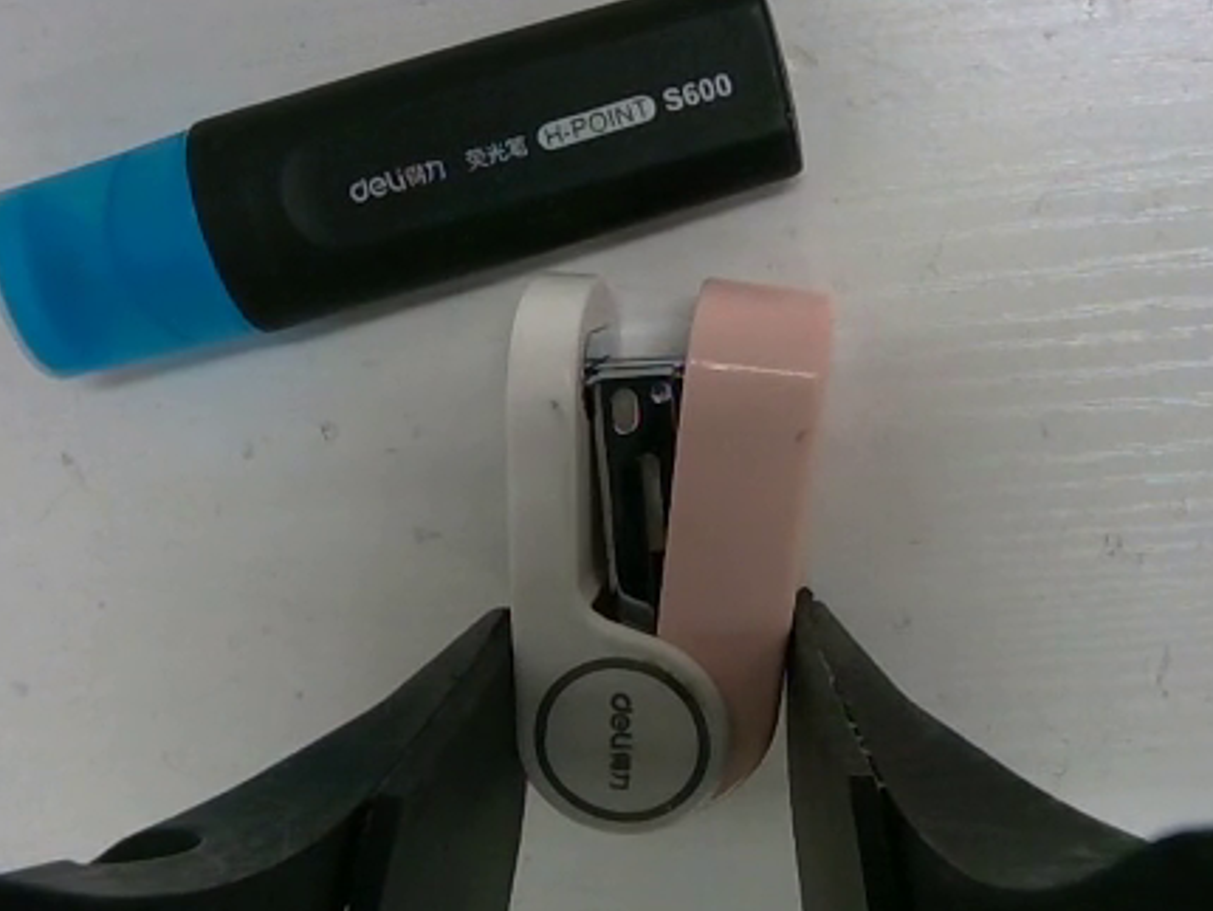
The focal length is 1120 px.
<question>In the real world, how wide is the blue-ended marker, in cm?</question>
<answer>I'd estimate 2.5 cm.</answer>
